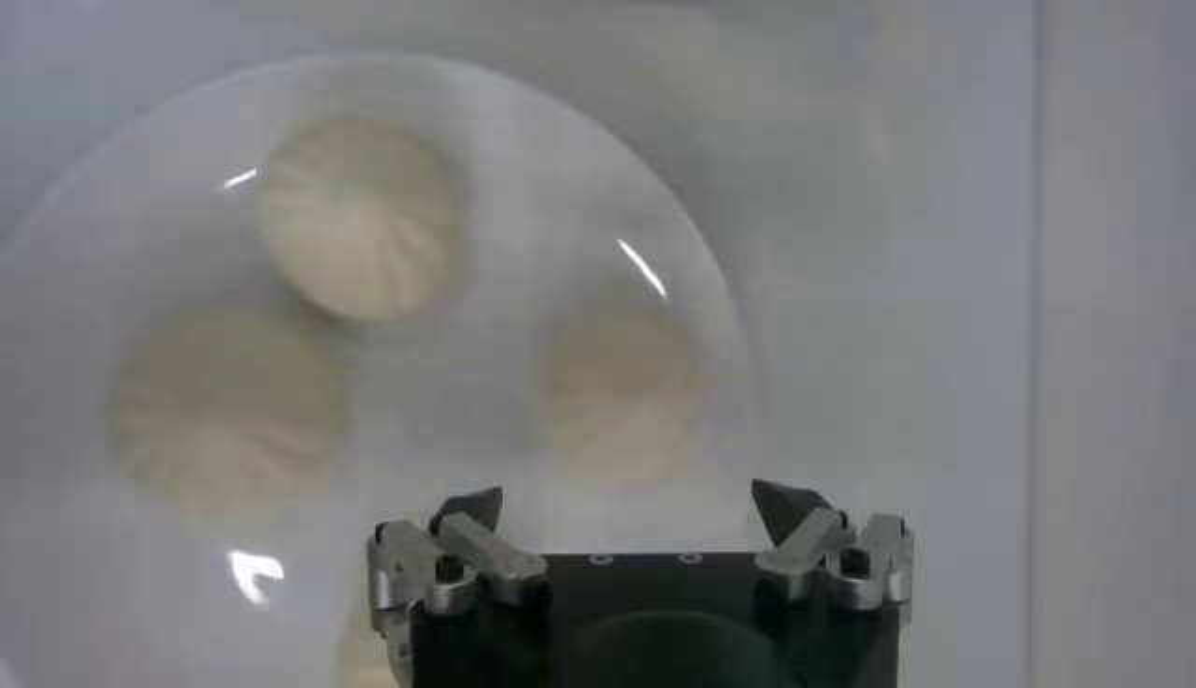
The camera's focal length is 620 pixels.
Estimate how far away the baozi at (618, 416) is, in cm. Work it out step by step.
Actual size ≈ 8.6 cm
Edge pixels: (618, 311), (618, 485)
Size in pixels = 485 - 311 = 174 px
Distance from the camera = focal length × actual size / size in pixels = 620 × 8.6 / 174 = 30.6 cm
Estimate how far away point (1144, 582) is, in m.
0.433
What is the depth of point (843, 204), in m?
0.364
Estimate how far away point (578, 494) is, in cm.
30.0
